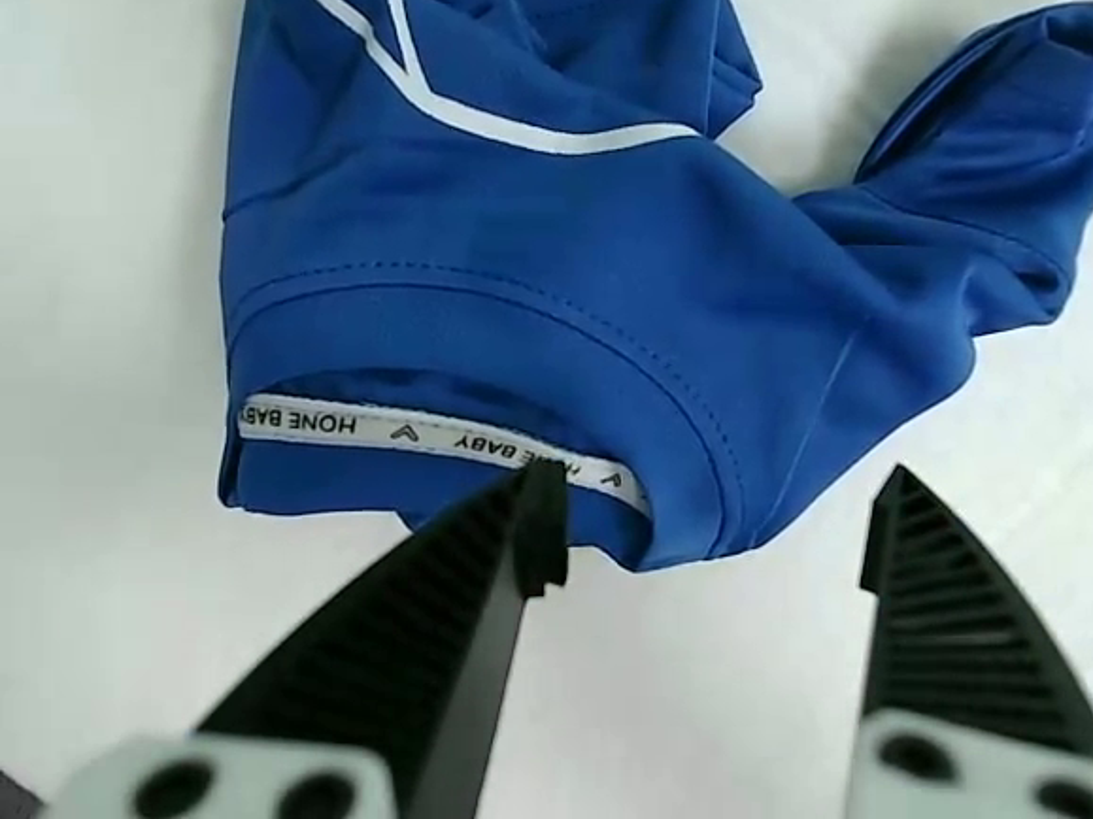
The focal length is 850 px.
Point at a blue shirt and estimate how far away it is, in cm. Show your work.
Location: (567, 255)
Edges: (228, 173), (1063, 302)
Apparent span = √((1063 - 228)² + (302 - 173)²) = 845 px
Actual span ≈ 17.9 cm
Distance = focal length · actual span / apparent span = 850 · 17.9 / 845 = 18.0 cm
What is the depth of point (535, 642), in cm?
22.8
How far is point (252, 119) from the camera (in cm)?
18.8
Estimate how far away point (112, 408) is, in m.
0.23
